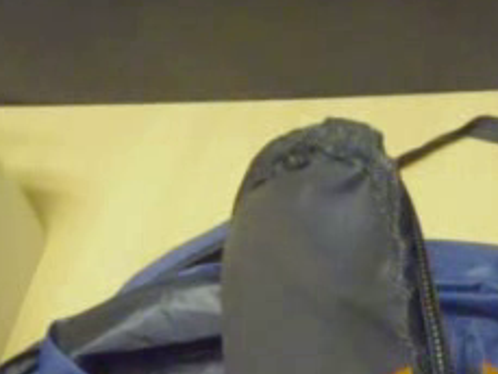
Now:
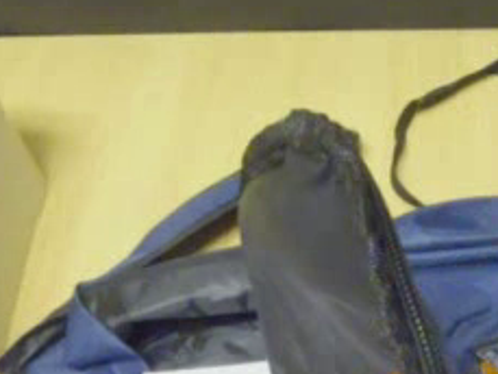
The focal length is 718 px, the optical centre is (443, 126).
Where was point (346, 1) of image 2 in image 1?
[327, 66]
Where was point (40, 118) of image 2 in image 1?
[40, 177]
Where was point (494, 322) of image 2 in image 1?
hidden
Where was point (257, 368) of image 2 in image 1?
out of view
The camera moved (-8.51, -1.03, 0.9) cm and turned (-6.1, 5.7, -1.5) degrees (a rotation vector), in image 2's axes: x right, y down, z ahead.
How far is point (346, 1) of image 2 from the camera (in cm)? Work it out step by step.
Match in image 1: (327, 66)
Lens distortion: too large to triangulate
Depth by eye ≈ 63.6 cm
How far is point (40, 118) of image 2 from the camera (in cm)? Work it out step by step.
Match in image 1: (40, 177)
Lens distortion: too large to triangulate
Depth by eye ≈ 59.3 cm
